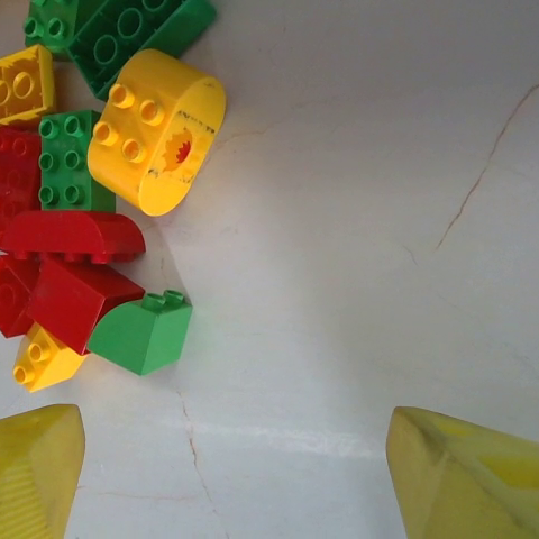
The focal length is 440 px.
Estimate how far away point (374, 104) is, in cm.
17.4
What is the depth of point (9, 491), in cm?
6.5
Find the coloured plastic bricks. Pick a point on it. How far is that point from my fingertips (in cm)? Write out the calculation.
Where the fingertips would meet: at (236, 427), depth ≈ 9.4 cm
Coloured plastic bricks: at (70, 236), depth ≈ 19.8 cm
Forward = object depth - fingertip depth = 19.8 - 9.4 = 10.4 cm
Right of the fingertips ≈ -7.3 cm
Down from the fingertips ≈ -4.9 cm
Distance = sqrt(forward^2 + right^2 + down^2) = sqrt(10.4^2 + (-7.3)^2 + (-4.9)^2) = 13.6 cm
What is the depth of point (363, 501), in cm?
18.3
